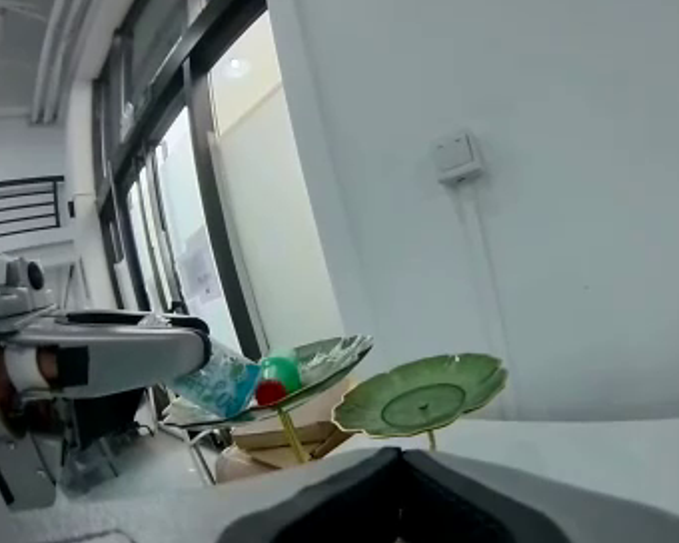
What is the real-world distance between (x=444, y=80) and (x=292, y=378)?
0.602 m

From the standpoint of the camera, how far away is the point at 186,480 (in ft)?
6.133

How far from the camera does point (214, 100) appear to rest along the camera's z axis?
161.5 cm

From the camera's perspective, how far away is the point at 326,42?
0.681 m

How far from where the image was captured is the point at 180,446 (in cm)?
249.0

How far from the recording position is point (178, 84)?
1719 mm

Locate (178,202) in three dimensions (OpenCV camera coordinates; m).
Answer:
(-1.050, -0.455, 1.902)

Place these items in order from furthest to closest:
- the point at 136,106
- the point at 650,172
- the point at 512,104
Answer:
the point at 136,106 → the point at 512,104 → the point at 650,172

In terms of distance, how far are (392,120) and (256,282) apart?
1111mm

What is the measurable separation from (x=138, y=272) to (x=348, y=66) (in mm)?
2741

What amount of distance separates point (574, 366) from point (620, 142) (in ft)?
1.331

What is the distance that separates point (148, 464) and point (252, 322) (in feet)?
6.769

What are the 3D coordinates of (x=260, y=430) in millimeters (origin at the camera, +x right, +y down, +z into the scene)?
(-196, 368, 656)

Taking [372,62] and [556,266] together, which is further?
[372,62]

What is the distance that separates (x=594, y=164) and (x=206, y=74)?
78.49 inches

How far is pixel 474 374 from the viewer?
1.052ft

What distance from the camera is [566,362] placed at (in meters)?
0.441

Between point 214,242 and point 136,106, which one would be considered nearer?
point 214,242

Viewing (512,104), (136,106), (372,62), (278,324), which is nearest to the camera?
(512,104)

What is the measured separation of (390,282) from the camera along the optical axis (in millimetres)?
658

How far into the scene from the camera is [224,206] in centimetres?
158.7

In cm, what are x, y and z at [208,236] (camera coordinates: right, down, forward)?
(-68.3, -18.7, 156.0)

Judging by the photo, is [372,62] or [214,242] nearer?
[372,62]
